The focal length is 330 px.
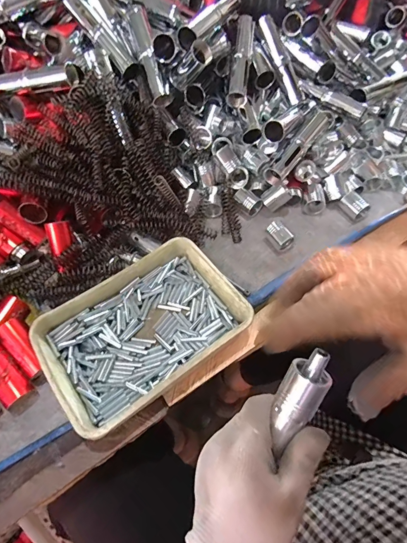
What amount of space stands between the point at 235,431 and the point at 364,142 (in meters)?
0.473

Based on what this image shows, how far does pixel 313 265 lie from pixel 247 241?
0.212 meters

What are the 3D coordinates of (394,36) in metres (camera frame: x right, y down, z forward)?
(0.329, -0.405, 0.568)

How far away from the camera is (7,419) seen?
332 millimetres

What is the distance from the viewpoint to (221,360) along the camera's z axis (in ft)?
1.197

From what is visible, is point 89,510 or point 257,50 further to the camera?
point 257,50

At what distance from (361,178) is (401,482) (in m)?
0.379

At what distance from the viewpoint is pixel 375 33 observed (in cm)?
57.6

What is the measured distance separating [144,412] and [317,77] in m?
0.511

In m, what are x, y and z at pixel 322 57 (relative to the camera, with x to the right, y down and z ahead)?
(0.175, -0.315, 0.485)

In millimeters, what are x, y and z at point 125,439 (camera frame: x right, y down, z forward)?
(-77, 164, 326)

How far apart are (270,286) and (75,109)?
1.019 feet

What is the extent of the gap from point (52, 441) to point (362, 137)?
572mm

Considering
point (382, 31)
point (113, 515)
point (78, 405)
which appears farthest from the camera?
point (382, 31)

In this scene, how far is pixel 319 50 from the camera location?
1.563 ft

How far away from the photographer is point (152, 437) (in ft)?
1.571

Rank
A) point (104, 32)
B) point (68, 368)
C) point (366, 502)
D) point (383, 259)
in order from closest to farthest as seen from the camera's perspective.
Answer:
point (383, 259), point (366, 502), point (68, 368), point (104, 32)

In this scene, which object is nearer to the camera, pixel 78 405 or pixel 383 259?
pixel 383 259

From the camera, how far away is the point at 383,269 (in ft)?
0.688

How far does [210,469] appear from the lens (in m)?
0.247

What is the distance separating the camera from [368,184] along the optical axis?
1.618 feet

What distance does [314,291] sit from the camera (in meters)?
0.230
